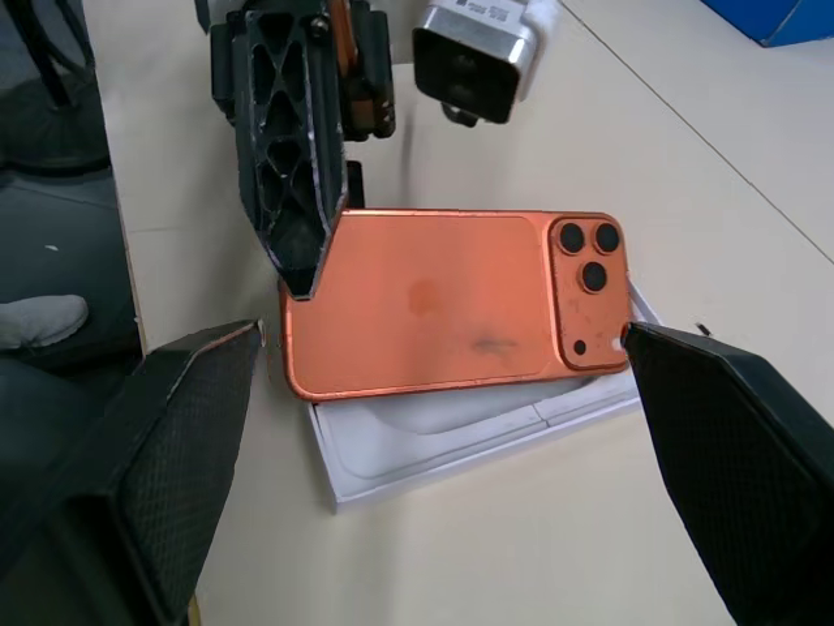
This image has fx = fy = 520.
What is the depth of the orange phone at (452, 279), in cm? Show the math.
Physical size ≈ 7.4 cm
Endpoints: (446, 211), (462, 386)
Apparent size = √((462 - 446)² + (386 - 211)²) = 176 px
Depth = focal length × physical size / apparent size = 520 × 7.4 / 176 = 21.9 cm
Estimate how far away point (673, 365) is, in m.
0.08
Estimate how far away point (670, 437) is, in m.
0.08
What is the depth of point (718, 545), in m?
0.07
